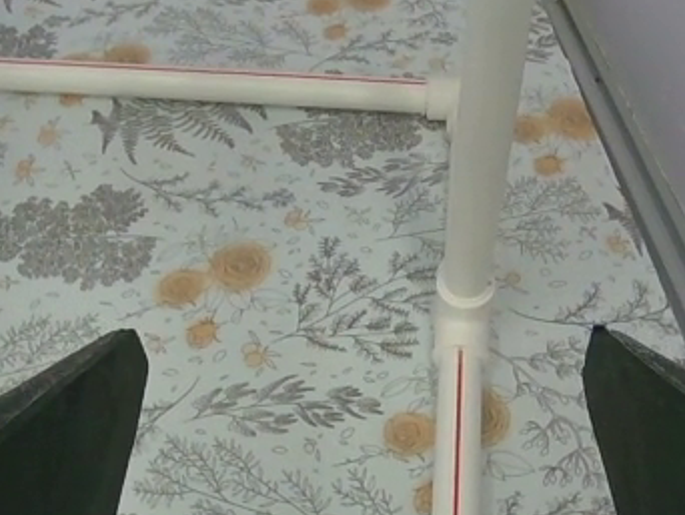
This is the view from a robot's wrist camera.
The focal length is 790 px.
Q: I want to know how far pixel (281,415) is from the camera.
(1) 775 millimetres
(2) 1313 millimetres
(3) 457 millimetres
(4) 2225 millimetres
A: 3
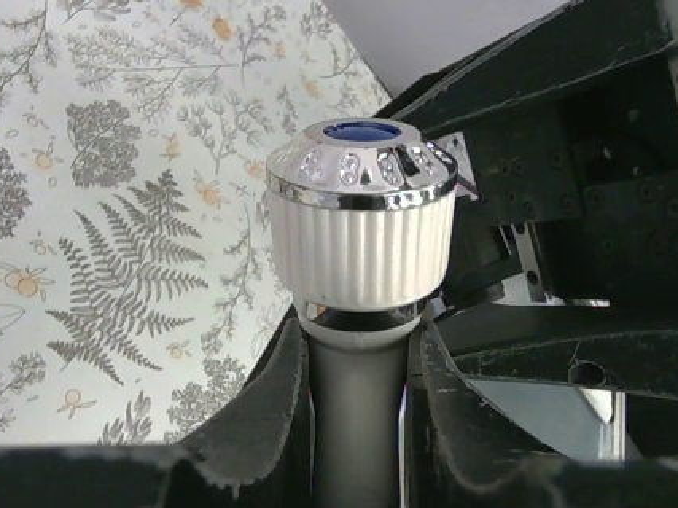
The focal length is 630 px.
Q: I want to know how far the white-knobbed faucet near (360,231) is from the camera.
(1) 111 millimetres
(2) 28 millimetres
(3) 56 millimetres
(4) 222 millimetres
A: 1
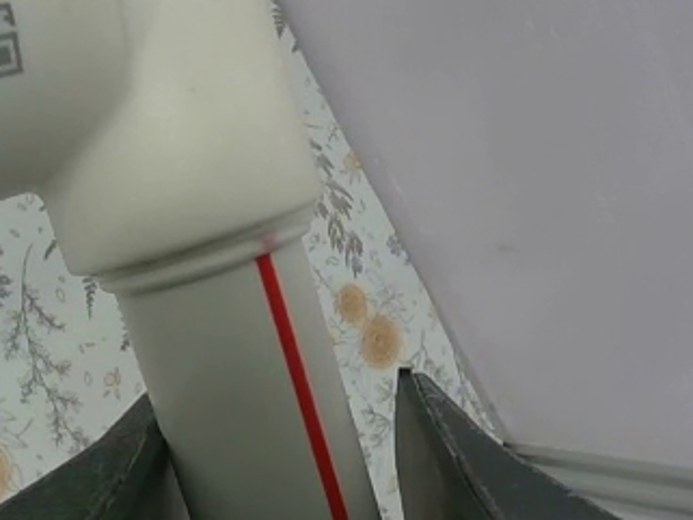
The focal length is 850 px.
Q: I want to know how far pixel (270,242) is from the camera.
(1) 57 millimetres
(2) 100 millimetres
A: 2
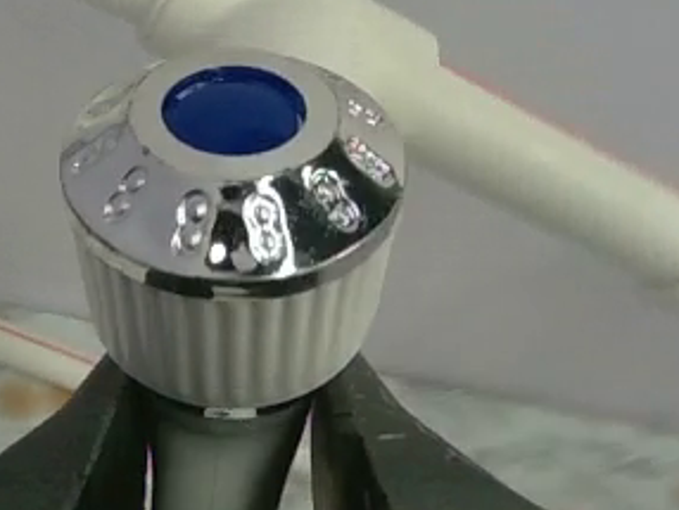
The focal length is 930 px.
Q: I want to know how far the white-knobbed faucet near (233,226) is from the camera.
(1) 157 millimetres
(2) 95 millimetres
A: 2
